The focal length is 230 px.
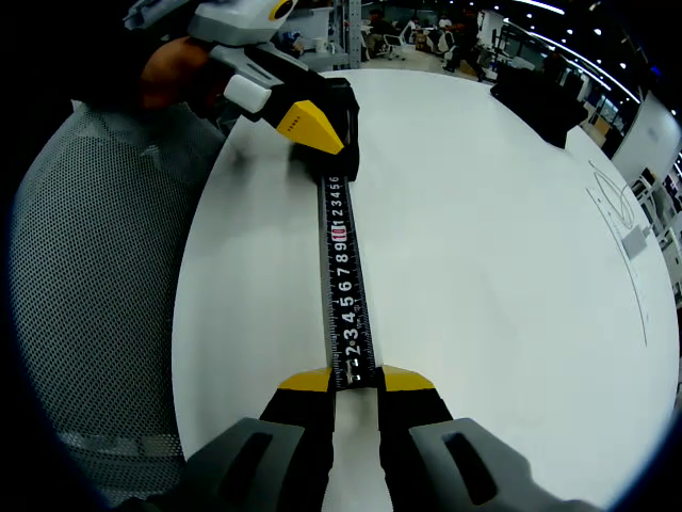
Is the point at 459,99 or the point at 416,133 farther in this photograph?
the point at 459,99

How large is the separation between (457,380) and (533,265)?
124mm

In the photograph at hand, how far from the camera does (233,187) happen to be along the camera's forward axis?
0.204m

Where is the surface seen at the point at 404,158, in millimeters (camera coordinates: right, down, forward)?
(56, -107, 213)

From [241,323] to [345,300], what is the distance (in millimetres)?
75

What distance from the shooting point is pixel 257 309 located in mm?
144

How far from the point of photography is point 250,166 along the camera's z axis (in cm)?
21.8

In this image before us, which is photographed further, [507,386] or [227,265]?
[227,265]

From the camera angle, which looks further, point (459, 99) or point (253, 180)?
point (459, 99)

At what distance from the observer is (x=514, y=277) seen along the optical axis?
0.488ft

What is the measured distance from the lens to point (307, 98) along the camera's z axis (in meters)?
0.133

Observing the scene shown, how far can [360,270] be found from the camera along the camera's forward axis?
0.474 ft

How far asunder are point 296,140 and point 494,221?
0.181 m

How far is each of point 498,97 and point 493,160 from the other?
34.1 cm

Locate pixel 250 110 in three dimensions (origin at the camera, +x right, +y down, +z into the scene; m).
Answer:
(-0.069, -0.105, 0.121)

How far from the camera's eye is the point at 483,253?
0.160 metres

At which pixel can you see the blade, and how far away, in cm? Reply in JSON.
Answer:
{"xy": [343, 277], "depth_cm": 14.1}

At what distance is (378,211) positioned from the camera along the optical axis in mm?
180
